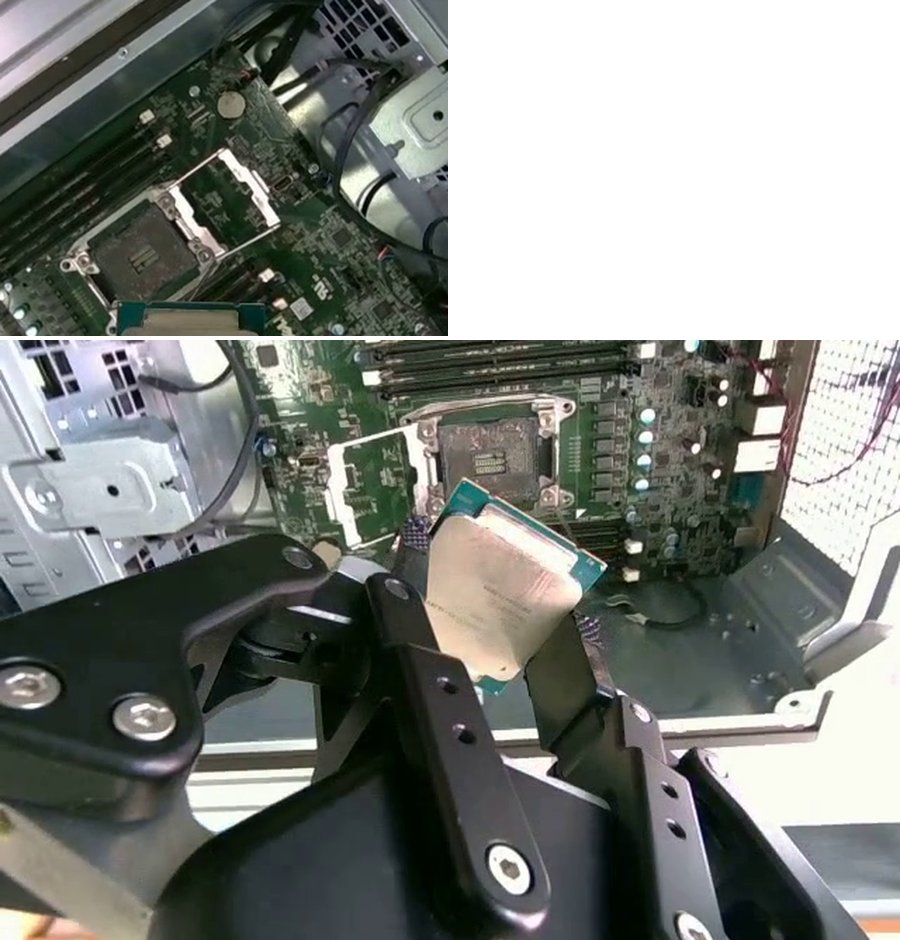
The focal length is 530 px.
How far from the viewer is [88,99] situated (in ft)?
0.916

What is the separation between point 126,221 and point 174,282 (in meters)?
0.054

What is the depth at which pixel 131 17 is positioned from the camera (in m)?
0.222

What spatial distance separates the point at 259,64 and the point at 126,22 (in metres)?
0.192

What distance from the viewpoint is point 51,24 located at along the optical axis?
0.388m

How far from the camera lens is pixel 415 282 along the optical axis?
400mm

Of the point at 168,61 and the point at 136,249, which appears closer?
the point at 168,61

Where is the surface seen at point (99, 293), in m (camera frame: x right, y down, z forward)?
(-0.086, 0.087, 0.353)

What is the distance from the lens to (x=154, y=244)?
1.192ft

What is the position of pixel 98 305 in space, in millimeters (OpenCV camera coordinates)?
(-88, 96, 357)

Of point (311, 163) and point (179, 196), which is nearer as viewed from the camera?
point (179, 196)

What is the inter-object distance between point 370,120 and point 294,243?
112 millimetres

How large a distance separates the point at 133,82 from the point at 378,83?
0.146 metres

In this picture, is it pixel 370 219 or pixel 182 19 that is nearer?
pixel 182 19

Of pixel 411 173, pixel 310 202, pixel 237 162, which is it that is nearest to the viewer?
pixel 411 173

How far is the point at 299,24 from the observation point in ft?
1.293

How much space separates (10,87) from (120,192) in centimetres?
12.0

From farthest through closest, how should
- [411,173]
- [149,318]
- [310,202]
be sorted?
[310,202] → [411,173] → [149,318]

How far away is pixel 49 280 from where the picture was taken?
0.353m

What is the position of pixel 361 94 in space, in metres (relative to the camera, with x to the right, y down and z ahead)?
(0.101, -0.055, 0.403)

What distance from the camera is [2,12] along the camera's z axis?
38.3cm

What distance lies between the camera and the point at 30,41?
38.5 cm

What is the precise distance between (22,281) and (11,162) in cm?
10.3
